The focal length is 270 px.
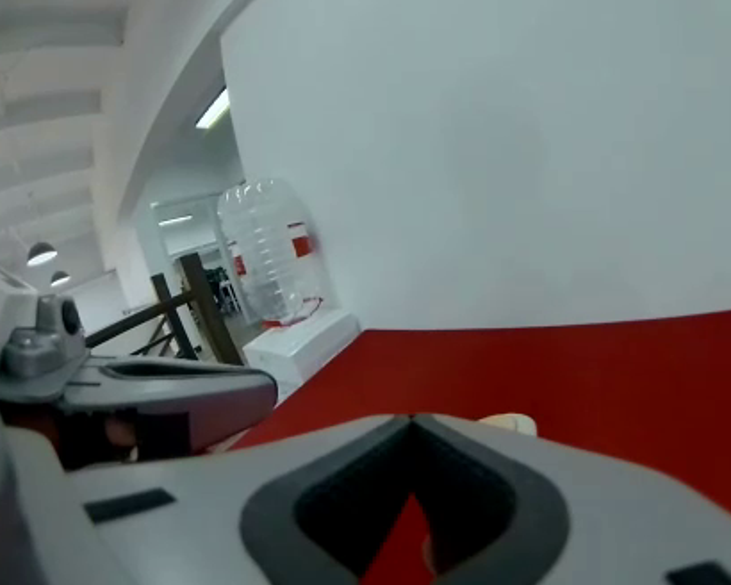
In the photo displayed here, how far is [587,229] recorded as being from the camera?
456 mm

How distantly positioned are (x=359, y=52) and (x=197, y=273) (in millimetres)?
1775

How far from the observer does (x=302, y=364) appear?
73.8cm

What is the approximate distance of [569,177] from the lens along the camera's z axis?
0.442 meters

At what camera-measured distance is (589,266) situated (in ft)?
1.569

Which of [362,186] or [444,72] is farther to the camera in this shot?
[362,186]

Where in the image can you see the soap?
[509, 423]

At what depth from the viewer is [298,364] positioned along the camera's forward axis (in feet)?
2.399

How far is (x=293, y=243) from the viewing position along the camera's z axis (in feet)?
2.500

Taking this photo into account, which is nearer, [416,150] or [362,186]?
[416,150]

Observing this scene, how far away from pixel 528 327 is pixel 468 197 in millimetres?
364

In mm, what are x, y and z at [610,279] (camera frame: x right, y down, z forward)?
(545, -26, 458)

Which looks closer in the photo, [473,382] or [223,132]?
[473,382]

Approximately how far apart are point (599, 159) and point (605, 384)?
451mm

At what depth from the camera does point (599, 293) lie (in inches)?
18.96

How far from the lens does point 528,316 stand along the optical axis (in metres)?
0.598

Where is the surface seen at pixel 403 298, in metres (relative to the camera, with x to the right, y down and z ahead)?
(0.112, 0.019, 0.786)

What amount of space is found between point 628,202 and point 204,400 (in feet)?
2.317
